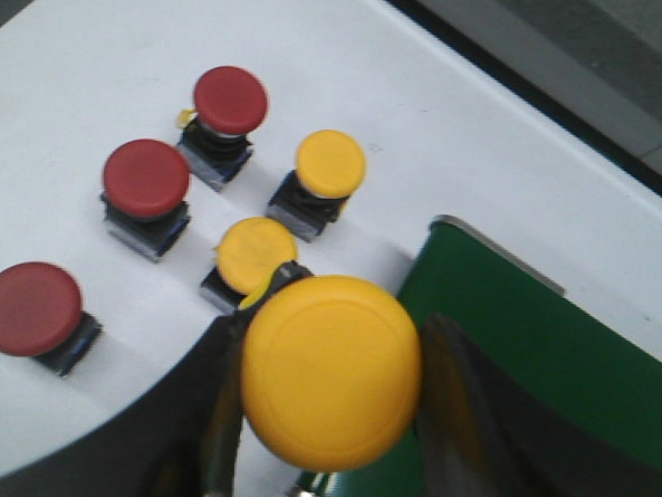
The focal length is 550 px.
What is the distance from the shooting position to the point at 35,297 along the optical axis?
0.22 m

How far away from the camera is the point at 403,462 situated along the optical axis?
252 mm

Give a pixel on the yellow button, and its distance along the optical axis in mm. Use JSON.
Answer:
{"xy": [328, 371], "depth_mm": 110}

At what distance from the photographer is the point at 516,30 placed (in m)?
0.39

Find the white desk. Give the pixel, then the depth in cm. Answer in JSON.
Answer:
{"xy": [76, 65], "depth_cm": 33.8}

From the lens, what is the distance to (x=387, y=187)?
0.38 m

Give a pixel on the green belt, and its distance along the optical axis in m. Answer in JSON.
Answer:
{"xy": [556, 379], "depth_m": 0.286}

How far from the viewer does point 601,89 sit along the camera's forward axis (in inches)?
15.49

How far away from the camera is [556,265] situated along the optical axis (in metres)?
0.39

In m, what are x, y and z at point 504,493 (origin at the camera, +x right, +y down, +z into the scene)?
(0.023, 0.033, 0.075)

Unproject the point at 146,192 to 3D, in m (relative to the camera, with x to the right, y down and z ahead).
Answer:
(-0.084, -0.025, 0.249)

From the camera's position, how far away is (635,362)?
301mm

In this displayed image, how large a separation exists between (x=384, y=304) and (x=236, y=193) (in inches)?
9.50

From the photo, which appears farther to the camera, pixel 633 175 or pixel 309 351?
pixel 633 175

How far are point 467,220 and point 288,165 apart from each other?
131mm

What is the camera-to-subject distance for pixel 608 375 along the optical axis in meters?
0.29

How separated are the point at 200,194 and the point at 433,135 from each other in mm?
175

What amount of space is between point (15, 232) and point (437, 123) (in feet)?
0.93

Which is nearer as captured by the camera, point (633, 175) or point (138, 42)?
point (138, 42)

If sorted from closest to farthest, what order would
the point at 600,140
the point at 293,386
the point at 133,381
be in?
the point at 293,386
the point at 133,381
the point at 600,140
